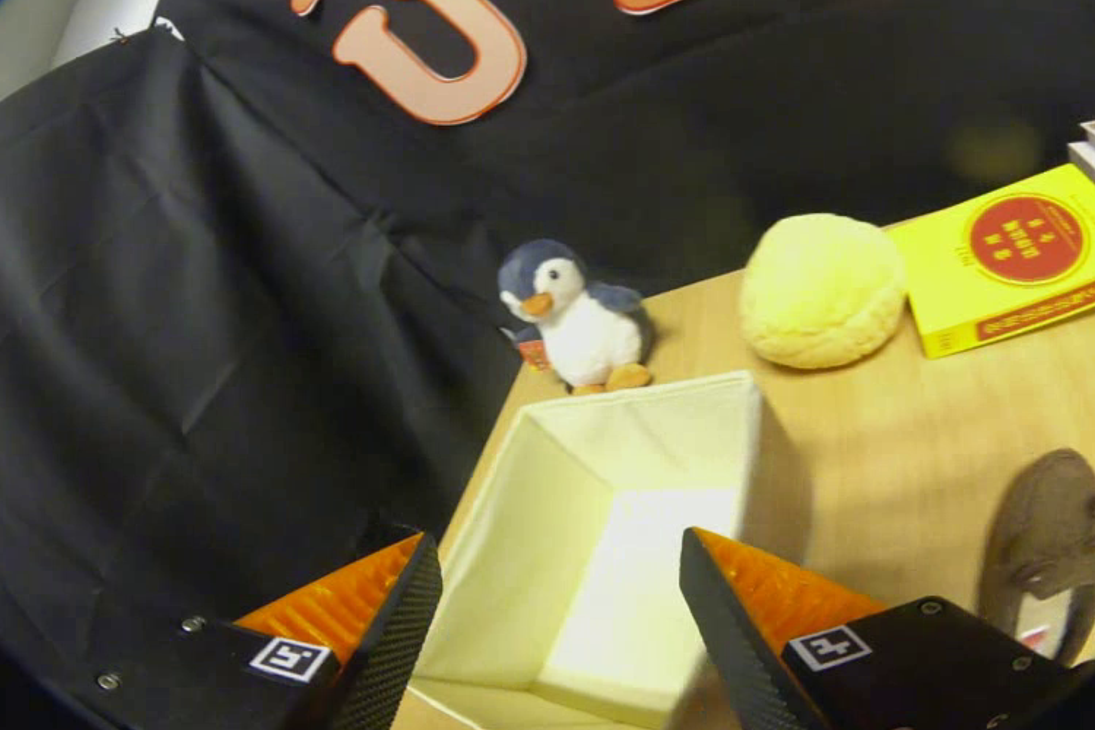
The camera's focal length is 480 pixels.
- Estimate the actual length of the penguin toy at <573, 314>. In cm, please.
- Roughly 20.6 centimeters
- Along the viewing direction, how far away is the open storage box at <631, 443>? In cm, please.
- Roughly 34.6 centimeters
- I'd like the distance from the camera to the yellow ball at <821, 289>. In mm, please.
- Roughly 335 millimeters
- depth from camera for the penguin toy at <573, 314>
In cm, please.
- Roughly 50.8 centimeters
